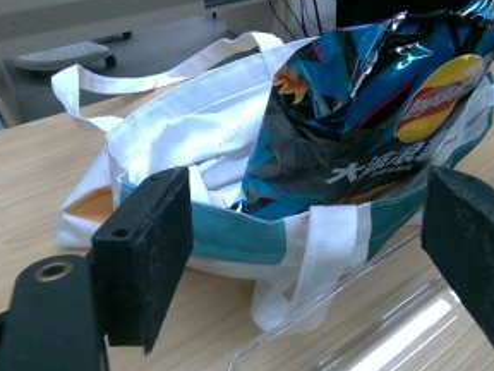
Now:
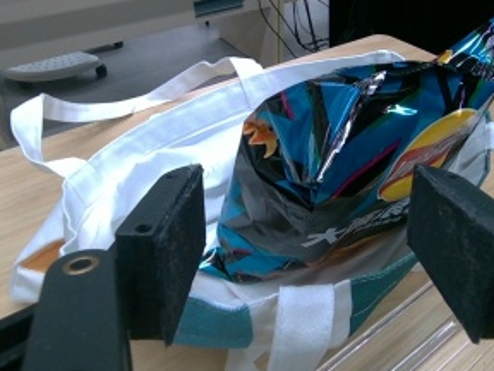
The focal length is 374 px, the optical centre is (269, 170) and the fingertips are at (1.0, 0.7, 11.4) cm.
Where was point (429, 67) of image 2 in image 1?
[442, 14]
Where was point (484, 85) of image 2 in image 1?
[489, 36]
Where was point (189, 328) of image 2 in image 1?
[230, 243]
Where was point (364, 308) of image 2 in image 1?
[381, 233]
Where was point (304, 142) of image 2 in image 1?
[335, 78]
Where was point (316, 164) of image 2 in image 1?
[346, 92]
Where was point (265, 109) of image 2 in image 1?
[296, 59]
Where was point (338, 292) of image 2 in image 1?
[360, 212]
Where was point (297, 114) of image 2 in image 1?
[328, 57]
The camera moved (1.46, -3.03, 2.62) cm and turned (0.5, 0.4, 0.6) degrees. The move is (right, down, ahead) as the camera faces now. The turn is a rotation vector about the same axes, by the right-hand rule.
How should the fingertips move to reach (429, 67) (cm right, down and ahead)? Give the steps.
In image 1: (442, 14)
Lens distortion: small
Without the rotation = (442, 14) rotated by (-0.5, -0.4, -0.6) degrees = (437, 17)
Parallax in y = 17 - 67 = -50 px
Pixels from centre = 17 - 170 = -153 px
Depth = (focal length · move down - pixels from centre · move ahead) / parallax = (374 · (-3.03) - (-153) · 2.62) / (-50) = (-1133.22 - (-400.86)) / (-50) = -732.36 / (-50) = 14.6 cm
Right of the camera = (x - centre x) · depth / focal length = (429 - 269) · 14.6 / 374 = 6.2 cm
Down from the camera = (y - centre y) · depth / focal length = (67 - 170) · 14.6 / 374 = -4.0 cm
From the fingertips = (right, down, depth) - fingertips = (6.2, -4.0, 14.6) - (1.0, 0.7, 11.4) = (5.2, -4.7, 3.2) cm
Between the fingers? no
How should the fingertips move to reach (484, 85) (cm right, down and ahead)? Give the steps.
In image 1: (489, 36)
Lens distortion: small
Without the rotation = (489, 36) rotated by (-0.5, -0.4, -0.6) degrees = (483, 38)
Parallax in y = 38 - 85 = -47 px
Pixels from centre = 38 - 170 = -132 px
Depth = (focal length · move down - pixels from centre · move ahead) / parallax = (374 · (-3.03) - (-132) · 2.62) / (-47) = (-1133.22 - (-345.84)) / (-47) = -787.38 / (-47) = 16.8 cm
Right of the camera = (x - centre x) · depth / focal length = (484 - 269) · 16.8 / 374 = 9.7 cm
Down from the camera = (y - centre y) · depth / focal length = (85 - 170) · 16.8 / 374 = -3.8 cm
From the fingertips = (right, down, depth) - fingertips = (9.7, -3.8, 16.8) - (1.0, 0.7, 11.4) = (8.7, -4.5, 5.4) cm
Between the fingers? no
